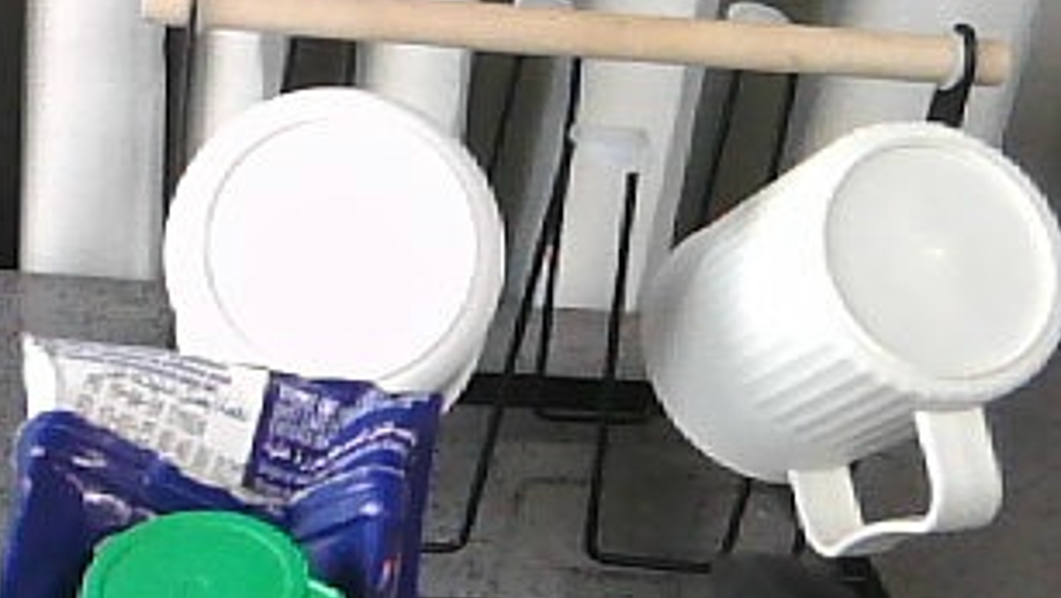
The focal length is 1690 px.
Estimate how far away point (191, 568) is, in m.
0.223
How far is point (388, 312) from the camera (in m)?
0.414
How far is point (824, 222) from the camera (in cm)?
42.1
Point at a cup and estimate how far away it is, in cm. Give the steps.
Position in the image: (848, 316)
Edge pixels: (719, 459), (1058, 233)
Size in the image = √((1058 - 719)² + (459 - 233)²) = 407 px
Actual size ≈ 11.0 cm
Depth = focal length · actual size / size in the image = 1690 · 11.0 / 407 = 45.7 cm
